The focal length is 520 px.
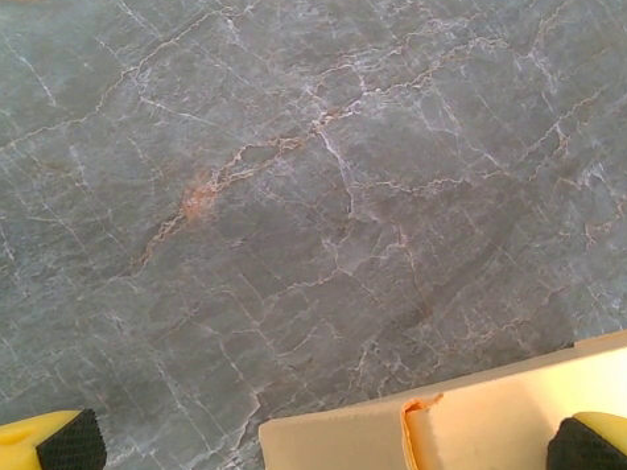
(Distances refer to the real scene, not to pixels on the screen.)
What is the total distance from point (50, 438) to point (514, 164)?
0.235 metres

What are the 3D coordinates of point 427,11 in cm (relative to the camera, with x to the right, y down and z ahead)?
(5.9, -11.5, 26.8)

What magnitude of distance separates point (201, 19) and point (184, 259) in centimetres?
10.4

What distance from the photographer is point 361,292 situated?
0.669 feet

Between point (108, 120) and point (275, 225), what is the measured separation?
71 mm

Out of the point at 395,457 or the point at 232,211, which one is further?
the point at 232,211

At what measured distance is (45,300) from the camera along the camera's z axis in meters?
0.164

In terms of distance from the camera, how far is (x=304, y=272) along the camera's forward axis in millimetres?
198

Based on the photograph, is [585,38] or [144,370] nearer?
[144,370]

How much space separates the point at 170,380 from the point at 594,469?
0.422ft

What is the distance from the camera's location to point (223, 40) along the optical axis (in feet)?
0.717

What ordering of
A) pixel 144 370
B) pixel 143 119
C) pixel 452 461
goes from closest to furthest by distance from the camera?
pixel 452 461
pixel 144 370
pixel 143 119

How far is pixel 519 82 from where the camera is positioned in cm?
27.6

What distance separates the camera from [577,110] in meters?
0.287

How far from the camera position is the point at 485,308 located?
0.223 m

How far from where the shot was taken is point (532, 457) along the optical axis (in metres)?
0.094

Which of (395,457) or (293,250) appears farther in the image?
(293,250)

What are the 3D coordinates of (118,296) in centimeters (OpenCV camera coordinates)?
(-6.5, 2.0, 17.2)

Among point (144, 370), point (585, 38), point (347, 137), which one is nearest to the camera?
point (144, 370)

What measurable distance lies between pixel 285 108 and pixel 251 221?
0.053 m

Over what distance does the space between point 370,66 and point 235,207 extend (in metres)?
0.099

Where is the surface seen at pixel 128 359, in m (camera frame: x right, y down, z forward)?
(-0.060, 0.040, 0.167)

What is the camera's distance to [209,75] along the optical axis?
21.1 cm
